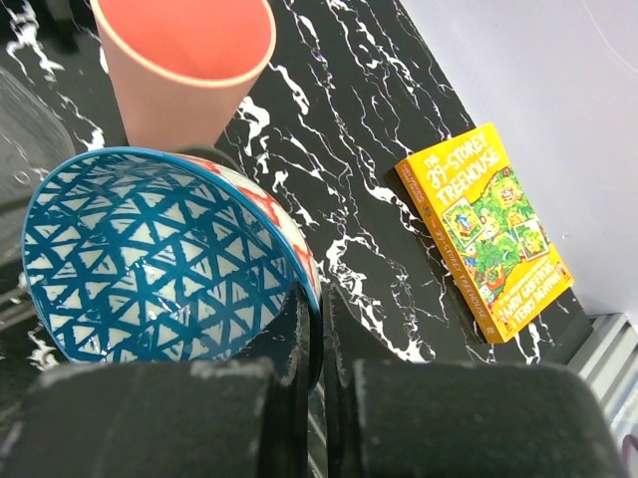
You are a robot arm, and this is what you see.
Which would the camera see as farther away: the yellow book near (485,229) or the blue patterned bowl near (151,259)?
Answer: The yellow book.
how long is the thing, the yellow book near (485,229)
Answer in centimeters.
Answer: 19.7 cm.
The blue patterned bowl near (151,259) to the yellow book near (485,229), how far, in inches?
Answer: 12.7 in.
